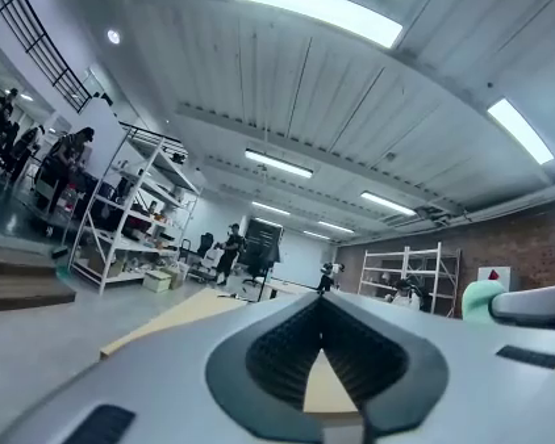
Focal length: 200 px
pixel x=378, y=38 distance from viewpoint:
89 cm
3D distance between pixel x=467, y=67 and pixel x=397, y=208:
287 cm
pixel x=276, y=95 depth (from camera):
231 cm
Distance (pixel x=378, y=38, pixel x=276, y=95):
163 cm
